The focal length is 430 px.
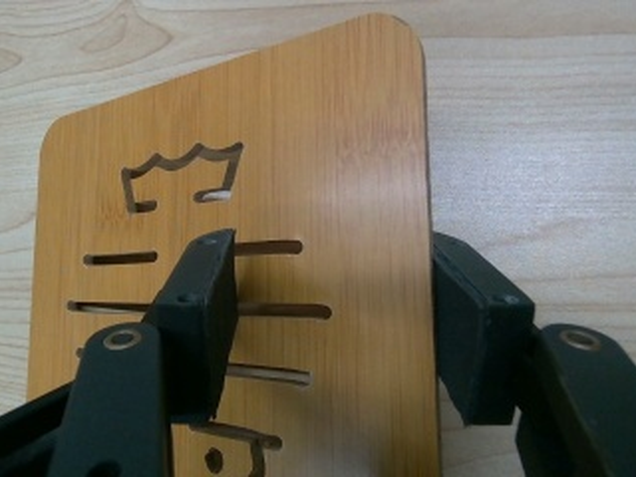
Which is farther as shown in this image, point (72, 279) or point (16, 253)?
point (16, 253)

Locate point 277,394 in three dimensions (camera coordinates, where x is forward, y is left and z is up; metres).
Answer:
(0.090, 0.009, -0.033)

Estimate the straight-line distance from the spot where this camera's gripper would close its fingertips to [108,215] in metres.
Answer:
0.065

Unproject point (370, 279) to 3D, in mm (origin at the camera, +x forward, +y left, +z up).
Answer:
(85, -10, -8)

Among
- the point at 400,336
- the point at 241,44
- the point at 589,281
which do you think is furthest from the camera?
the point at 241,44

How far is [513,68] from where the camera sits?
13.0cm

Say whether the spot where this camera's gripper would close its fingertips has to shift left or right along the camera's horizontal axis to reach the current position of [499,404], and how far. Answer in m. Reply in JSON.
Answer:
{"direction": "right", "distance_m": 0.029}

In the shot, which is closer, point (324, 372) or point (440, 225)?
point (324, 372)

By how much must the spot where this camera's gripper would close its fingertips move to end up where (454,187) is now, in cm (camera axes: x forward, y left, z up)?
(1.7, -3.9, 2.1)

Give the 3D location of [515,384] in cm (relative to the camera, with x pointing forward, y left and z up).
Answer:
(7.2, -3.2, -2.4)

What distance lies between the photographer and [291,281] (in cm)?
9.2

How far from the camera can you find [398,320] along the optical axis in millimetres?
82

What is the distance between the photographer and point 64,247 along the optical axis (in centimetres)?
13.2

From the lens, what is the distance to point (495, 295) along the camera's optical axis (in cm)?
7.0

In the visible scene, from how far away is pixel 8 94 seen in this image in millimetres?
164

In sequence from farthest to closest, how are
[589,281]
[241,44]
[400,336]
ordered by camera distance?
[241,44] → [589,281] → [400,336]

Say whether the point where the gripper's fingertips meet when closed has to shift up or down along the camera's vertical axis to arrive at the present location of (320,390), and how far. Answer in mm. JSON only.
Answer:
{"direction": "down", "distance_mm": 24}

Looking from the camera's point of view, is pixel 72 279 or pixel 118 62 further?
pixel 118 62

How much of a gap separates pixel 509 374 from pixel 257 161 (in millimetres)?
65

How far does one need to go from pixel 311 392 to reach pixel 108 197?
8.3 centimetres

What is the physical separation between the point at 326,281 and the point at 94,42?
0.459 ft

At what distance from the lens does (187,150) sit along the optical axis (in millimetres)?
109

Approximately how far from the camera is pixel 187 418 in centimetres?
7.3

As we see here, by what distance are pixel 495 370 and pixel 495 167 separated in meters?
0.075

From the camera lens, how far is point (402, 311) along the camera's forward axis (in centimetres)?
8.2

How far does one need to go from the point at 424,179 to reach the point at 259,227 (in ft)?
0.120

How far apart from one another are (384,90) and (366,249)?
32mm
